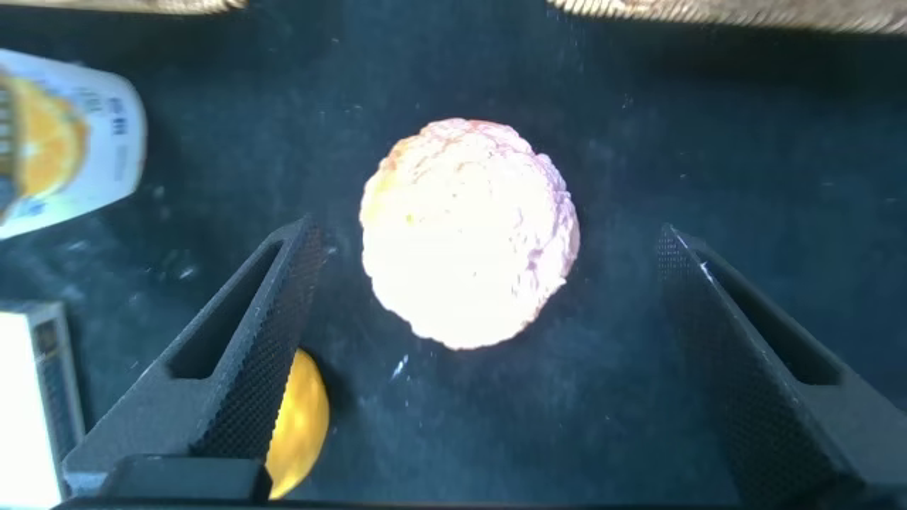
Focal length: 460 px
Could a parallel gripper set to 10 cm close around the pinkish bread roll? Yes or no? Yes
